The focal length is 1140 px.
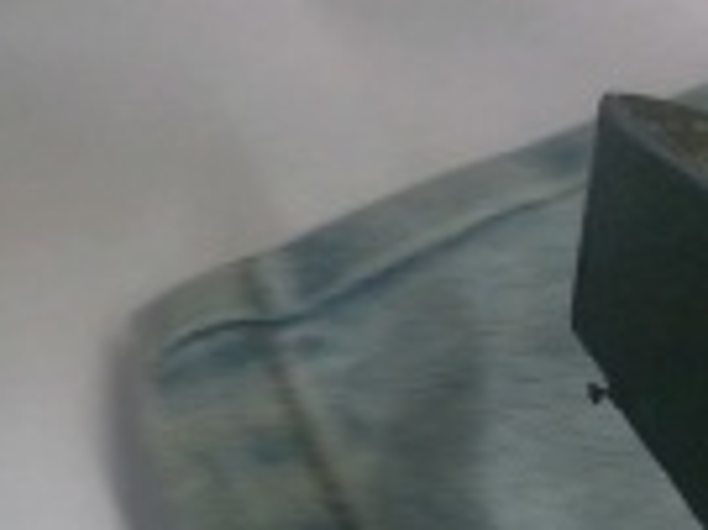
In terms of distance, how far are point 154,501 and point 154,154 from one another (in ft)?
0.189

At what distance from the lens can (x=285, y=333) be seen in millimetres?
164

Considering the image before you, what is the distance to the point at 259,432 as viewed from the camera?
0.510 ft

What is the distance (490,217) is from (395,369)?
0.029 metres

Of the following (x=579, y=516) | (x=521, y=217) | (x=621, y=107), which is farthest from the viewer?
(x=521, y=217)

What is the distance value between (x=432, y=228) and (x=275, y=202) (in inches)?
0.94

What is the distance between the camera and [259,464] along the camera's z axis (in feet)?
0.502

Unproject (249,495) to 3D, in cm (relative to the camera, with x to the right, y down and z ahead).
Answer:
(-1.4, 3.0, 15.0)

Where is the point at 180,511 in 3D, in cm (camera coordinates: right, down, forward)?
(-2.3, 3.2, 14.9)

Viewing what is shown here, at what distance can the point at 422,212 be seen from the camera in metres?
0.175

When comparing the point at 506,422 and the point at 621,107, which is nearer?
the point at 621,107

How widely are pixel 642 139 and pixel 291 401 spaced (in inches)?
2.85

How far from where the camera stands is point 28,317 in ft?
0.534

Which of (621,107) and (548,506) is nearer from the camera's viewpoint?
(621,107)

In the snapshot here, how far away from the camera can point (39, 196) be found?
0.572ft

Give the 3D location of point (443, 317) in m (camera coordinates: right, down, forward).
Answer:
(0.012, 0.007, 0.166)

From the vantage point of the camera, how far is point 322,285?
16.8 centimetres

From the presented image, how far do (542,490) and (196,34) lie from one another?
9.4 cm

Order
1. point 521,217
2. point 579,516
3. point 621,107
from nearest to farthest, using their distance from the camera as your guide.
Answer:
point 621,107, point 579,516, point 521,217

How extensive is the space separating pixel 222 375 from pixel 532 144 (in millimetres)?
62

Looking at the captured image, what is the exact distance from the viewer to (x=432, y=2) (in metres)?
0.200

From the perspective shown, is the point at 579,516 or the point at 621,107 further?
the point at 579,516

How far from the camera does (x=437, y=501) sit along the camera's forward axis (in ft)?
0.498
